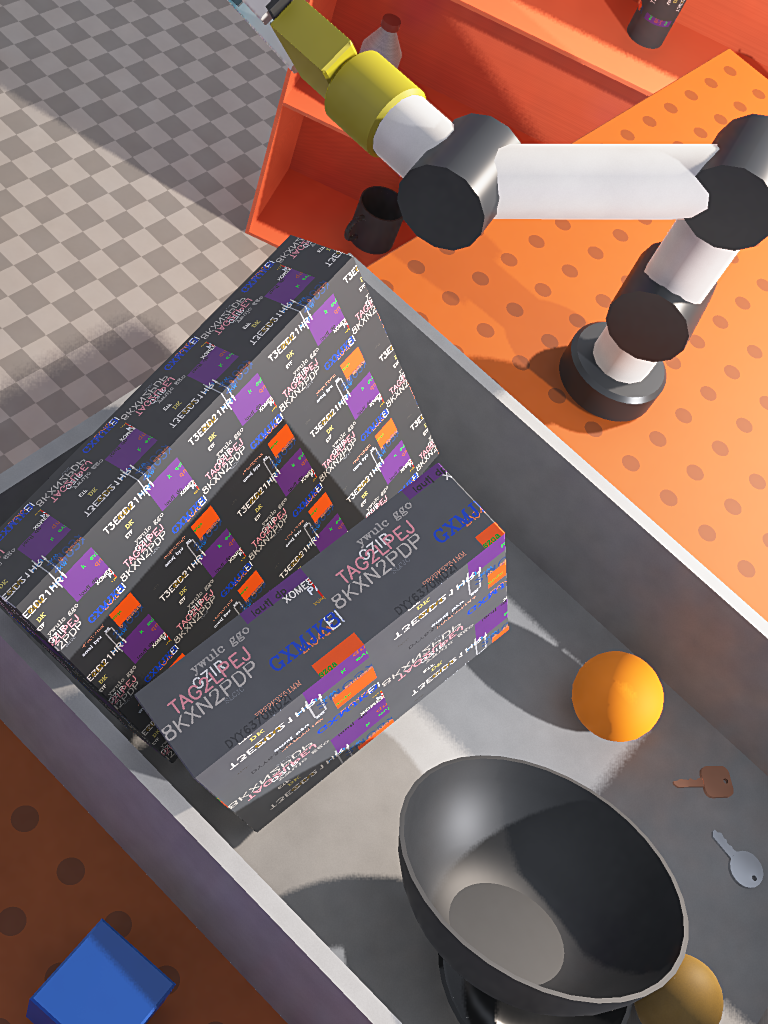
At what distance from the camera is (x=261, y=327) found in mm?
709

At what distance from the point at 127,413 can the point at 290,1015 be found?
14.68 inches

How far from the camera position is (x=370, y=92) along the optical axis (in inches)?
35.42

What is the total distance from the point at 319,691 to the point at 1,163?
1826 mm

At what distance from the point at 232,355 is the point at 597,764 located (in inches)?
16.40

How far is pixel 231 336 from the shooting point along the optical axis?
2.338 feet

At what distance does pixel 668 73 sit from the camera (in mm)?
1837

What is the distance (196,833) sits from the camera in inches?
26.21

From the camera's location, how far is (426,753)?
85.9 cm

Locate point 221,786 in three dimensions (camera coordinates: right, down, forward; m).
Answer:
(-0.091, 0.153, 0.676)

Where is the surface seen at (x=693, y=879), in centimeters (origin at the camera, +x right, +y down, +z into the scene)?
(22.2, 26.3, 86.6)

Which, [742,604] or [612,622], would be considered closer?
[742,604]

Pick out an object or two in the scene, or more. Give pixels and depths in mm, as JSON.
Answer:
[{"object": "box", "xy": [336, 650], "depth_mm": 659}, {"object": "key", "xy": [740, 864], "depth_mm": 879}]

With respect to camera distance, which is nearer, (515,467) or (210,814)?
(210,814)

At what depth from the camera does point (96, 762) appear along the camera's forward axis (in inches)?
27.78

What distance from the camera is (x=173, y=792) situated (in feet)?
2.21

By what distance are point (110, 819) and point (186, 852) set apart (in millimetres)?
86

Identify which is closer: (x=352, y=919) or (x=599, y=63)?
(x=352, y=919)
